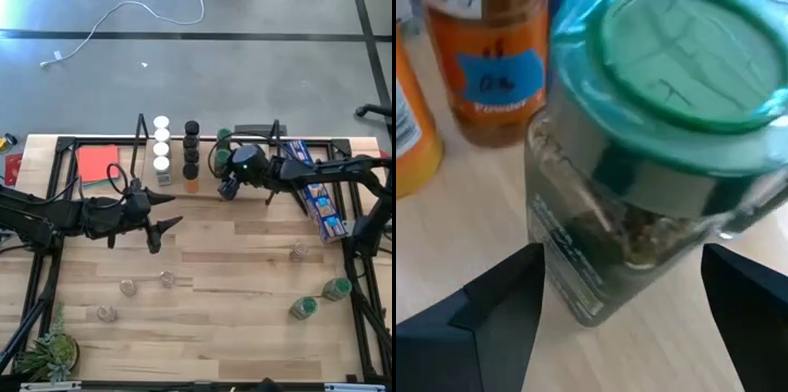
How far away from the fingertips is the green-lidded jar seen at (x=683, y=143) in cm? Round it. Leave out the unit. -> 6
